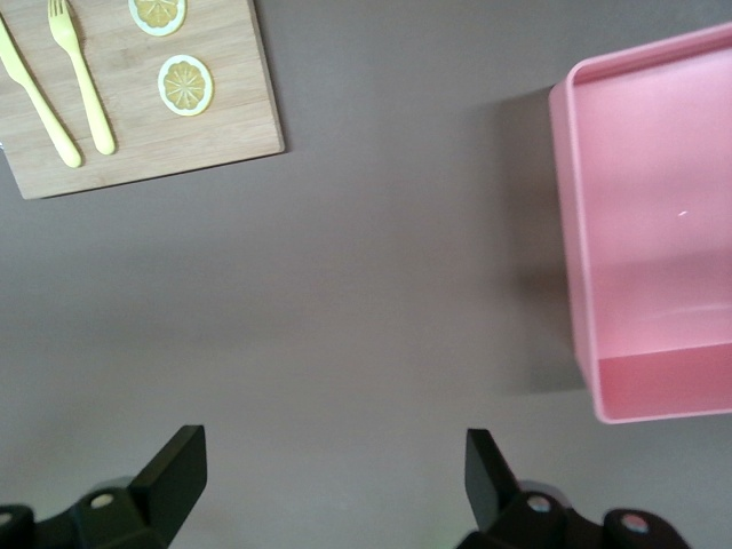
the board at pixel (230,120) depth value - 460 mm
farther of point (614,69) and the bin at pixel (642,230) - the bin at pixel (642,230)
depth to point (452,445) - 564 mm
point (38,310) depth - 587 mm
depth at point (396,446) - 577 mm
